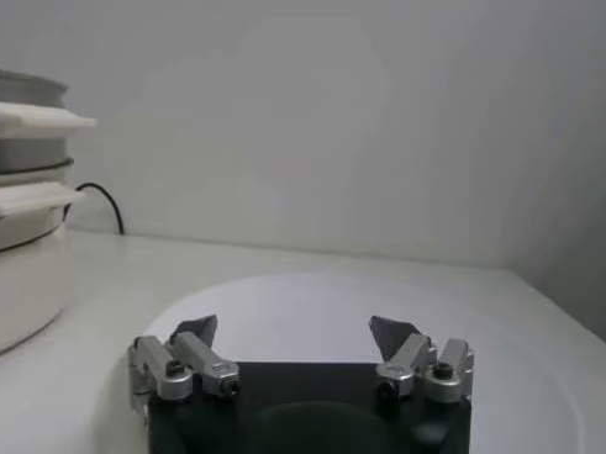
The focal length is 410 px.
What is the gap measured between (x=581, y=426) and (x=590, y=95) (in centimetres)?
50.1

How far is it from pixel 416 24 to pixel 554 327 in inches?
16.73

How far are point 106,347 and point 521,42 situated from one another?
0.630 m

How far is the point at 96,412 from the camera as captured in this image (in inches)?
10.34

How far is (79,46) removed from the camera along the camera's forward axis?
618 mm

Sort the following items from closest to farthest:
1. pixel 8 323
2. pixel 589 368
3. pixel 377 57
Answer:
1. pixel 8 323
2. pixel 589 368
3. pixel 377 57

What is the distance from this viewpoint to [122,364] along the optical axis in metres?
0.318

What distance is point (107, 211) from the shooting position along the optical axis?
67.1 cm

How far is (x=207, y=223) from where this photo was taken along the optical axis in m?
0.662

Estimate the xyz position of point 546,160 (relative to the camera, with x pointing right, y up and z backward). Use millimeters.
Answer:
(349, 95, -604)

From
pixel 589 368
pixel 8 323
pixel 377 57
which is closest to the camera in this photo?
pixel 8 323

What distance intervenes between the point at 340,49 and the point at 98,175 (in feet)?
1.439

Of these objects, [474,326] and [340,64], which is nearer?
[474,326]

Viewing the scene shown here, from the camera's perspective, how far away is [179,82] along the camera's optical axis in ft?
2.025

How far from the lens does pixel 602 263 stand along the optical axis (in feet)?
2.076

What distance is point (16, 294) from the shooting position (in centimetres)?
31.1

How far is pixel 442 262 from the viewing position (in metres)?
0.650

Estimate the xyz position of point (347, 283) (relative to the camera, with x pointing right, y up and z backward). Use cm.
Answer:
(4.9, -6.3, -45.9)

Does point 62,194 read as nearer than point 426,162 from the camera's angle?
Yes

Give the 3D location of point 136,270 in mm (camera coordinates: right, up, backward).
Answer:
(-221, -58, -519)

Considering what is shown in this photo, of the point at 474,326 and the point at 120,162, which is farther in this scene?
the point at 120,162

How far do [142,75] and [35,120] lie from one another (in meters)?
0.397

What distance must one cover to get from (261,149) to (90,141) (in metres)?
0.288
